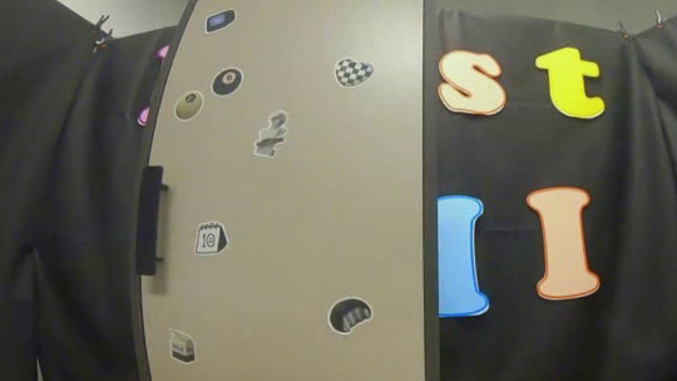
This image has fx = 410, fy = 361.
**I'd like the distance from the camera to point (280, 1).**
0.533 metres.

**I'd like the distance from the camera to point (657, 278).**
0.713 metres.

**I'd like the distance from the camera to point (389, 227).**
0.405 metres.

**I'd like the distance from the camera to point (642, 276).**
0.756 metres.

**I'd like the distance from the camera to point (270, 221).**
0.443 metres.

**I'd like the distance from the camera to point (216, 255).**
0.450 metres.

